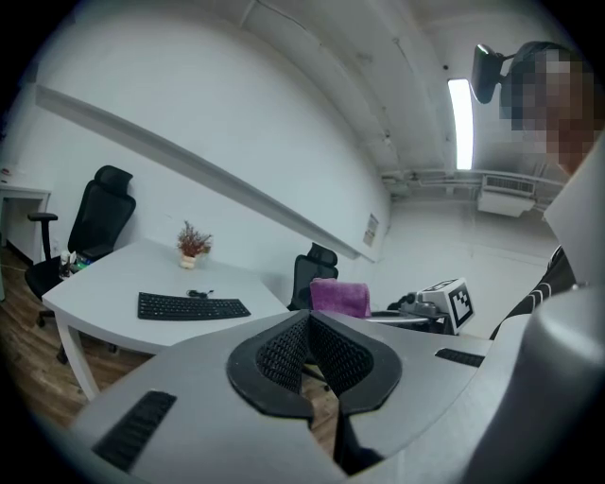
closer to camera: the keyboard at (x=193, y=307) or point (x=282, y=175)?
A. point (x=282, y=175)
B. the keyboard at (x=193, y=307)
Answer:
B. the keyboard at (x=193, y=307)
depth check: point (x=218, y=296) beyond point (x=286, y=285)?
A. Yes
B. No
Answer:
B. No
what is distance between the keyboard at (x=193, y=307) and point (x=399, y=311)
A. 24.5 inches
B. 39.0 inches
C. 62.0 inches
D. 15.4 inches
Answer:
A. 24.5 inches
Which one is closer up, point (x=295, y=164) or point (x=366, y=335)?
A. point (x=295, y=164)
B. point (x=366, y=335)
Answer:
B. point (x=366, y=335)
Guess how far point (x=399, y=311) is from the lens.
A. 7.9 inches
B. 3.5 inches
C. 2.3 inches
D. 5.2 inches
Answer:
A. 7.9 inches
